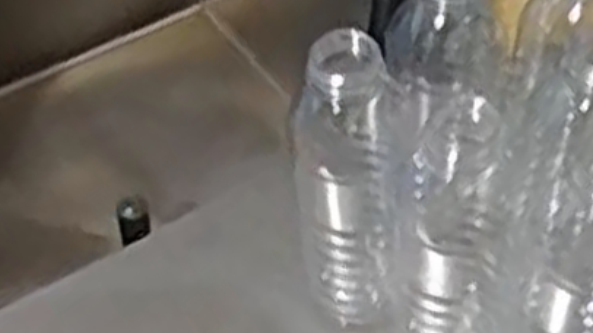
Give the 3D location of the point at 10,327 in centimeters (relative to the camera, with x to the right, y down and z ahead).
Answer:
(-14.0, 7.9, 56.2)

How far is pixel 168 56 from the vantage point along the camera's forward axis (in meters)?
1.205

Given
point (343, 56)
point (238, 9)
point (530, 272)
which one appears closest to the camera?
point (343, 56)

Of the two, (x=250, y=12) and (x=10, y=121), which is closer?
(x=10, y=121)

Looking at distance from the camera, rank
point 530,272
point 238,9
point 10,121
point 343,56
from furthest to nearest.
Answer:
point 238,9
point 10,121
point 530,272
point 343,56

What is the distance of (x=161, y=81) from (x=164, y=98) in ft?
0.062

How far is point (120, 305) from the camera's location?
564mm

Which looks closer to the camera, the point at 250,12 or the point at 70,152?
the point at 70,152

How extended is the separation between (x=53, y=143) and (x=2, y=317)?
645 millimetres

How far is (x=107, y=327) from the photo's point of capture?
0.554 metres

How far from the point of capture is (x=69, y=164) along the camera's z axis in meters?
1.206

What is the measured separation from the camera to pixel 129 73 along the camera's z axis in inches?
47.13

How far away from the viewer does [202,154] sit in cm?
121.7

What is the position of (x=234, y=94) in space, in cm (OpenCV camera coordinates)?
(-6.6, -7.7, 121.1)

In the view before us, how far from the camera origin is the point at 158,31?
4.118 feet

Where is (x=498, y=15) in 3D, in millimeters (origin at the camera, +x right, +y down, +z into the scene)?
(93, -69, 513)

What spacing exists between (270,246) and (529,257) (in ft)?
0.450

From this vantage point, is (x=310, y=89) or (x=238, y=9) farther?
(x=238, y=9)

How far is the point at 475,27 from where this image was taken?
51.2cm

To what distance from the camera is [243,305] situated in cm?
57.5

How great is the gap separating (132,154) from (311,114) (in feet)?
2.443

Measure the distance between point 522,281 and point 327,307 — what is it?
0.345 feet
